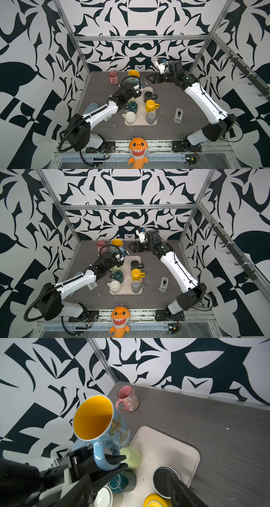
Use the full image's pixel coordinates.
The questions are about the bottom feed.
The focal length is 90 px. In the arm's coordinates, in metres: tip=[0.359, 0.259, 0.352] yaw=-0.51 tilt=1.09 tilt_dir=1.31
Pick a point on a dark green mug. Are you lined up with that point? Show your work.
Dark green mug: pixel (122, 480)
Going straight down, the gripper lands at: (162, 484)
Error right in the image: about -0.126 m
Error up in the image: about 0.012 m
Image right, in the arm's axes = (cos(yaw), sin(yaw)) = (cos(-0.51), sin(-0.51)) = (0.873, -0.488)
Image up, in the arm's axes = (-sin(yaw), cos(yaw)) = (0.488, 0.873)
Move = error right * image right + error up * image up = -0.126 * (0.873, -0.488) + 0.012 * (0.488, 0.873) = (-0.104, 0.072) m
Target = tip + move = (0.359, 0.259) + (-0.104, 0.072) = (0.255, 0.331) m
Distance to move = sqrt((-0.104)^2 + 0.072^2) = 0.126 m
Lined up (within 0.02 m)? 0.126 >= 0.02, so no
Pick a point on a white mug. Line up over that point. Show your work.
White mug: pixel (103, 497)
Going straight down, the gripper lands at: (162, 484)
Error right in the image: about -0.217 m
Error up in the image: about -0.034 m
Image right, in the arm's axes = (cos(yaw), sin(yaw)) = (cos(-0.51), sin(-0.51)) = (0.873, -0.488)
Image up, in the arm's axes = (-sin(yaw), cos(yaw)) = (0.488, 0.873)
Move = error right * image right + error up * image up = -0.217 * (0.873, -0.488) + (-0.034) * (0.488, 0.873) = (-0.206, 0.076) m
Target = tip + move = (0.359, 0.259) + (-0.206, 0.076) = (0.153, 0.335) m
Distance to move = sqrt((-0.206)^2 + 0.076^2) = 0.220 m
Lined up already (within 0.02 m)? 0.220 >= 0.02, so no
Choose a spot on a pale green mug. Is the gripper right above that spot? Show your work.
Pale green mug: pixel (132, 458)
Going straight down, the gripper lands at: (162, 484)
Error right in the image: about -0.094 m
Error up in the image: about 0.080 m
Image right, in the arm's axes = (cos(yaw), sin(yaw)) = (cos(-0.51), sin(-0.51)) = (0.873, -0.488)
Image up, in the arm's axes = (-sin(yaw), cos(yaw)) = (0.488, 0.873)
Move = error right * image right + error up * image up = -0.094 * (0.873, -0.488) + 0.080 * (0.488, 0.873) = (-0.043, 0.116) m
Target = tip + move = (0.359, 0.259) + (-0.043, 0.116) = (0.316, 0.375) m
Distance to move = sqrt((-0.043)^2 + 0.116^2) = 0.124 m
Lined up (within 0.02 m)? 0.124 >= 0.02, so no
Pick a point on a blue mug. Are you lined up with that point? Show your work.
Blue mug: pixel (117, 427)
Going straight down, the gripper lands at: (162, 484)
Error right in the image: about -0.032 m
Error up in the image: about 0.076 m
Image right, in the arm's axes = (cos(yaw), sin(yaw)) = (cos(-0.51), sin(-0.51)) = (0.873, -0.488)
Image up, in the arm's axes = (-sin(yaw), cos(yaw)) = (0.488, 0.873)
Move = error right * image right + error up * image up = -0.032 * (0.873, -0.488) + 0.076 * (0.488, 0.873) = (0.009, 0.082) m
Target = tip + move = (0.359, 0.259) + (0.009, 0.082) = (0.368, 0.341) m
Distance to move = sqrt(0.009^2 + 0.082^2) = 0.082 m
Lined up (within 0.02 m)? 0.082 >= 0.02, so no
